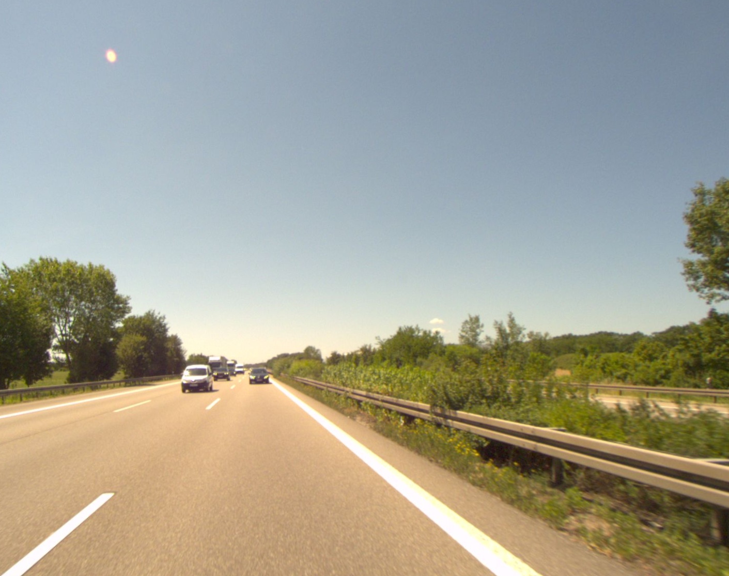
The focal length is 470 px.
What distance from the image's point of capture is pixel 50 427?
1161 cm

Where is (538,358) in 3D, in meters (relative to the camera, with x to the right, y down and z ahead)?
(15.78, 7.11, 49.35)

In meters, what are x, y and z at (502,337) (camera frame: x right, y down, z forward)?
(14.37, 5.86, 56.56)

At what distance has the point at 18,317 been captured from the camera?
30.1 m

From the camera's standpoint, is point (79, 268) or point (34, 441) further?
point (79, 268)

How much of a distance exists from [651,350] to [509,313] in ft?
60.9

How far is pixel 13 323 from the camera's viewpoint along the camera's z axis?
96.0ft

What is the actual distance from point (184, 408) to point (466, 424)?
13.4m

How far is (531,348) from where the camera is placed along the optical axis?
1983 inches

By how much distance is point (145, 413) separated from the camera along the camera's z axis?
1561cm

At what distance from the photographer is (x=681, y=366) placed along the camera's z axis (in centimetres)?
3639

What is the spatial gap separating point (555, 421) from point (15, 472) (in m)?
8.35

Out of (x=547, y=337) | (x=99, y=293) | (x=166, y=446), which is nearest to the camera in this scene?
(x=166, y=446)

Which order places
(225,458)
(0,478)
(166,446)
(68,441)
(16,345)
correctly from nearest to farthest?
(0,478) → (225,458) → (166,446) → (68,441) → (16,345)

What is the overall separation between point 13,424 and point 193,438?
783cm

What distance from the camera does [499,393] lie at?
802 centimetres

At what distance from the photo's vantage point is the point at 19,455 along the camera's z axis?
771 cm

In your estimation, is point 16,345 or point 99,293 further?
point 99,293

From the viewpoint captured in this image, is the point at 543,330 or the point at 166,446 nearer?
the point at 166,446

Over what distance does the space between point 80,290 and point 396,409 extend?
46.4 meters

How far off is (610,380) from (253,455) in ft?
122

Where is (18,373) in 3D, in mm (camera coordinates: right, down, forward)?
(-24832, 5741, 28852)

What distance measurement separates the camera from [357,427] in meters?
11.9
